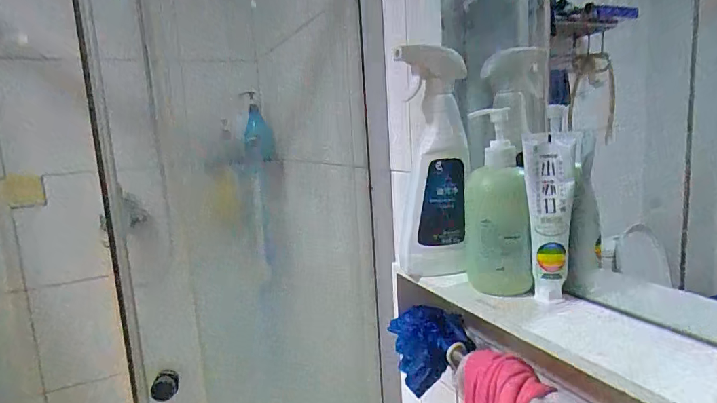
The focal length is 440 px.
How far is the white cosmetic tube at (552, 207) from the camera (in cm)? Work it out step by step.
Edges: (549, 133), (549, 302)
Actual size ≈ 16.6 cm
Apparent size = 302 - 133 = 169 px
Distance from the camera = focal length · actual size / apparent size = 440 · 16.6 / 169 = 43.2 cm
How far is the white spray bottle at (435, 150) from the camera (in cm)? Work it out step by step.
Edges: (430, 44), (435, 276)
Actual size ≈ 28.4 cm
Apparent size = √((435 - 430)² + (276 - 44)²) = 232 px
Distance from the camera = focal length · actual size / apparent size = 440 · 28.4 / 232 = 53.9 cm
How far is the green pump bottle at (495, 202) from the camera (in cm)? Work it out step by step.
Edges: (490, 108), (502, 296)
Actual size ≈ 19.7 cm
Apparent size = √((502 - 490)² + (296 - 108)²) = 188 px
Distance from the camera = focal length · actual size / apparent size = 440 · 19.7 / 188 = 46.1 cm
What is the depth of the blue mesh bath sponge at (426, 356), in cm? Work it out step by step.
Edges: (399, 370), (460, 315)
Actual size ≈ 10.1 cm
Apparent size = √((460 - 399)² + (370 - 315)²) = 82 px
Distance from the camera = focal length · actual size / apparent size = 440 · 10.1 / 82 = 54.2 cm
